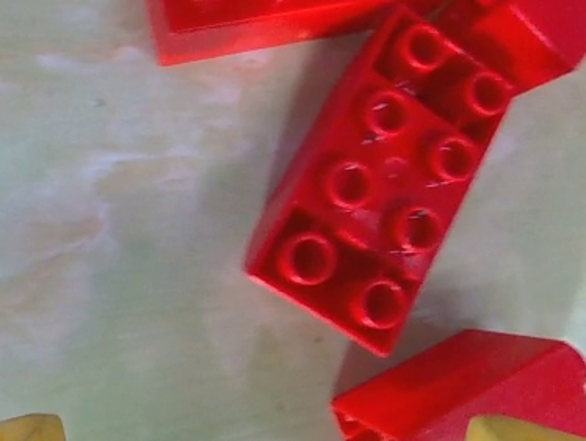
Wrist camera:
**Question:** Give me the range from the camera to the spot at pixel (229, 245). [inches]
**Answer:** 5.1

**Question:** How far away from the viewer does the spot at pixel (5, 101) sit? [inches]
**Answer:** 4.7

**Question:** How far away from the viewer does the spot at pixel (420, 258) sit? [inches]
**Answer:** 4.7

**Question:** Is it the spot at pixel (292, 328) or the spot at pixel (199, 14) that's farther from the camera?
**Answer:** spot at pixel (292, 328)

